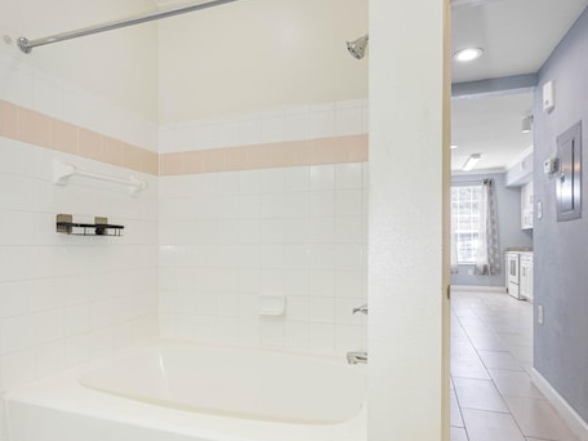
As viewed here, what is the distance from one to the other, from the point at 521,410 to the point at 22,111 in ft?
11.1

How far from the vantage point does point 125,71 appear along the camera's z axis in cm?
230

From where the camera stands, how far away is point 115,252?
86.7 inches

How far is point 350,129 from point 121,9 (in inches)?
58.3

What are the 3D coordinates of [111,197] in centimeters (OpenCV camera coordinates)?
(-103, -12, 217)

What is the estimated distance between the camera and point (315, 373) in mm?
2009

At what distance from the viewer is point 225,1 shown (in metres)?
1.56

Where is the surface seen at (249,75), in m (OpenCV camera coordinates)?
(-0.27, -0.86, 2.37)

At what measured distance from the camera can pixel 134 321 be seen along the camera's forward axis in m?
2.32

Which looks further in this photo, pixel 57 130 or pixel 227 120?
pixel 227 120

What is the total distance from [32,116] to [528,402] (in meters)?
3.47

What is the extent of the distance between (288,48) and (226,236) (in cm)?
115

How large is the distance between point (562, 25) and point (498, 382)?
2.59 meters

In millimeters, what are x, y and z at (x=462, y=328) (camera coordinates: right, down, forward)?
(2079, 1341, 4849)

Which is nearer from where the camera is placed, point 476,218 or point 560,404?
point 560,404

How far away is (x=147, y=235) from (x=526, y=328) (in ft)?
15.5

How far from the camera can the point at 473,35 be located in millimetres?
2773

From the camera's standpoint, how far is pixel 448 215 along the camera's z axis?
1113 mm

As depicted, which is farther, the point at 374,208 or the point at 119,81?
the point at 119,81

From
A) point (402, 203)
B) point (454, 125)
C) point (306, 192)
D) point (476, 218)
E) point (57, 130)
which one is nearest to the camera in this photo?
point (402, 203)

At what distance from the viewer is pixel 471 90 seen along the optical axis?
351 cm

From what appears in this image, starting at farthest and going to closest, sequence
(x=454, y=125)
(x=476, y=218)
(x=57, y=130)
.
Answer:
(x=476, y=218), (x=454, y=125), (x=57, y=130)

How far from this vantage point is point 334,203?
7.19 feet
